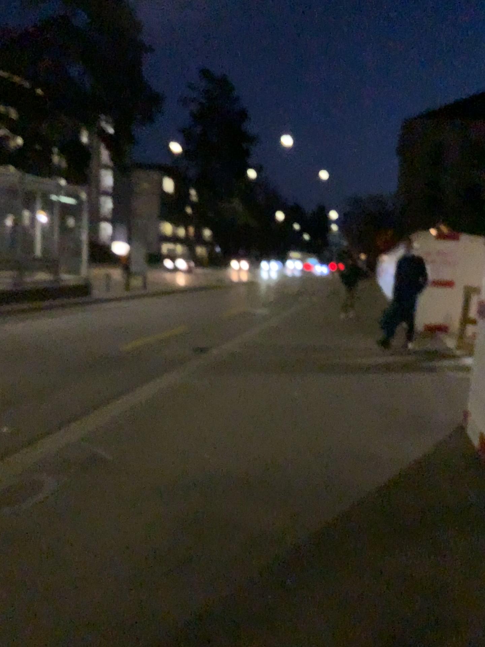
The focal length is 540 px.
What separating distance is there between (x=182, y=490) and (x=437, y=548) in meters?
1.39

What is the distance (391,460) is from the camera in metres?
3.81

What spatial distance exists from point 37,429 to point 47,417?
0.37m

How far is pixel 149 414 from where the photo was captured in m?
4.65

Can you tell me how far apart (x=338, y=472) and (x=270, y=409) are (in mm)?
1507

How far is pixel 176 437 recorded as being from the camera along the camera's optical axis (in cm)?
407

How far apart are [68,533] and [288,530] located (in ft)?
3.49

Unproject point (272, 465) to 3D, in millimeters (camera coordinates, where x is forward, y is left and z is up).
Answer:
(3607, -208, -986)

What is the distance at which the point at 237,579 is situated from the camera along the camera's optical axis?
7.47 feet

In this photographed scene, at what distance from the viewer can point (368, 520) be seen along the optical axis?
2879mm

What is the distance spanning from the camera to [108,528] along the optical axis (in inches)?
104

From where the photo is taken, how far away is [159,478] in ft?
10.8

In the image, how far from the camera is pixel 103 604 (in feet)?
6.81

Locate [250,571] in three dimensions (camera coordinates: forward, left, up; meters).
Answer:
(2.33, -0.04, -1.09)

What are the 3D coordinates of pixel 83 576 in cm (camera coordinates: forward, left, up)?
(225, 65, -107)

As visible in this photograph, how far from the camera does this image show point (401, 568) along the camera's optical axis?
2424 mm

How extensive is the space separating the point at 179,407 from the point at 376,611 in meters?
3.03
